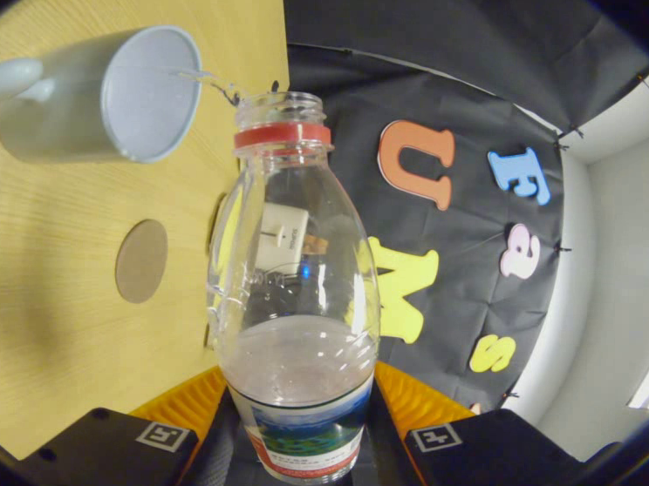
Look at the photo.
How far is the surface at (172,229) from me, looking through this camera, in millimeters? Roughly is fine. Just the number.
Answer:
376
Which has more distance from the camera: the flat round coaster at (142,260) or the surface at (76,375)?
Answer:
flat round coaster at (142,260)
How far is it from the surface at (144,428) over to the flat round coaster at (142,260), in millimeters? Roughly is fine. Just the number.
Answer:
308
